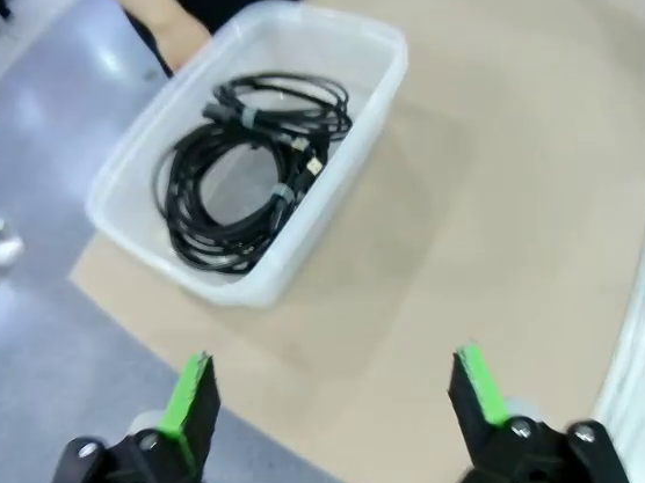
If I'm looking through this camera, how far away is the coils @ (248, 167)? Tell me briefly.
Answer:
The estimated depth of the coils @ (248, 167) from the camera is 48.5 centimeters.
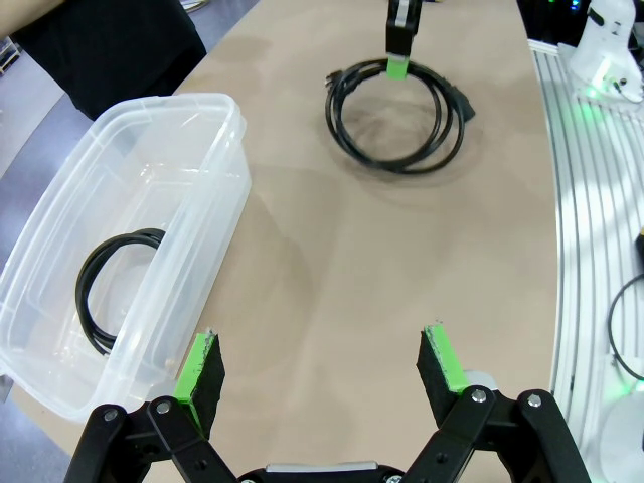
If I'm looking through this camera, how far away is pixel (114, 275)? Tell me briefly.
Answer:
The estimated depth of pixel (114, 275) from the camera is 38.6 centimeters.
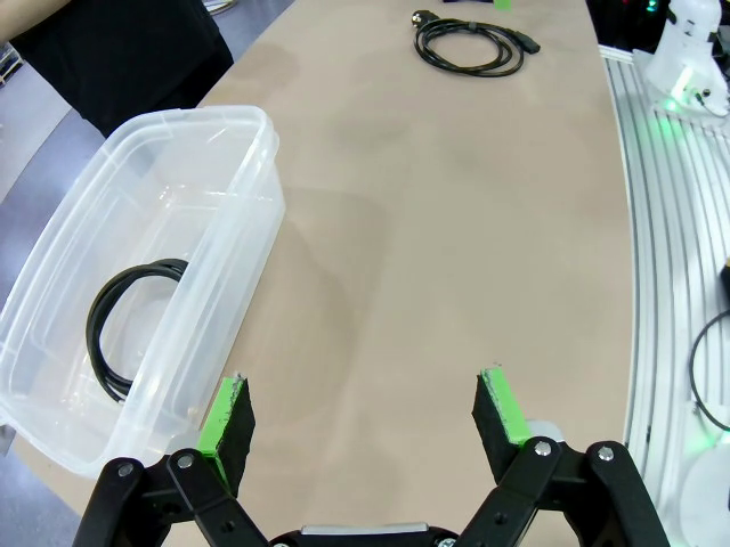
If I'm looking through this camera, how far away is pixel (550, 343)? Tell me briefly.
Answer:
The estimated depth of pixel (550, 343) from the camera is 32.0 centimeters.
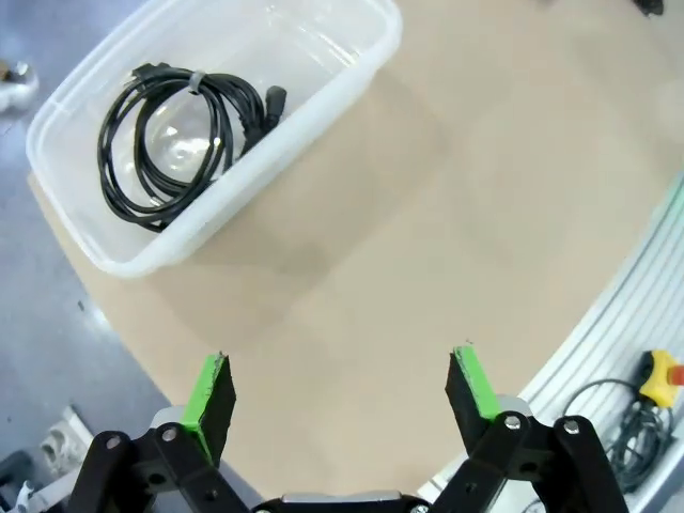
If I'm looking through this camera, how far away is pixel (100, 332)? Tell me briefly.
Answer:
The estimated depth of pixel (100, 332) from the camera is 125.4 centimeters.
